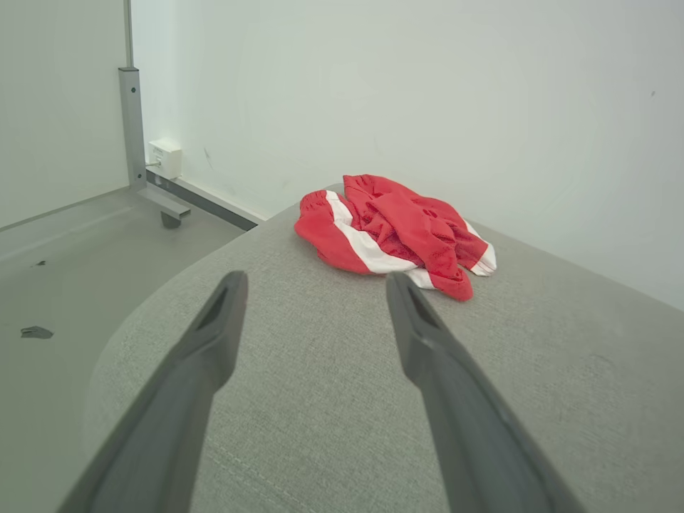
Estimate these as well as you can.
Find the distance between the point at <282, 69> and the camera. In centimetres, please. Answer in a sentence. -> The camera sees the point at <282, 69> at a depth of 74.7 cm.
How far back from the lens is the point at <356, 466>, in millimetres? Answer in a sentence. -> The point at <356, 466> has a depth from the camera of 214 mm.
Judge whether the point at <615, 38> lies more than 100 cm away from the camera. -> No
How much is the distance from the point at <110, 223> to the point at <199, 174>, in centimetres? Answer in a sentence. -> The real-world distance between the point at <110, 223> and the point at <199, 174> is approximately 27.5 cm.
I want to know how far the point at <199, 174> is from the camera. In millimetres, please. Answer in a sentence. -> The estimated depth of the point at <199, 174> from the camera is 956 mm.
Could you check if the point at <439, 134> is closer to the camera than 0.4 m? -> No
